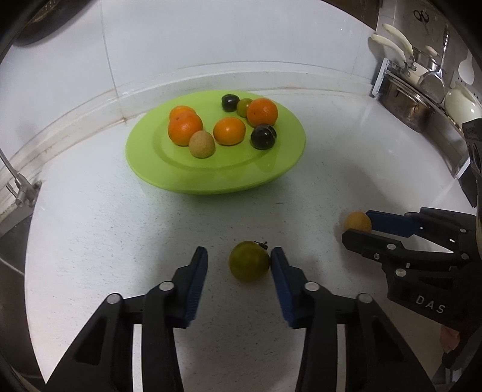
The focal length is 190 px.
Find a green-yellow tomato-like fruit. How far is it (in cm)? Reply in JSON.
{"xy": [248, 260], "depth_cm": 11.4}
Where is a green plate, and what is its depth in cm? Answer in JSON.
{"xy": [265, 172], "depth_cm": 16.7}
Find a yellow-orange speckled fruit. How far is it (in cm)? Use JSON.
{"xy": [358, 221], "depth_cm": 13.4}
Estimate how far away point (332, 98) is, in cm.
34.7
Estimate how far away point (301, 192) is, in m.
0.18
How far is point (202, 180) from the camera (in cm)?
16.2
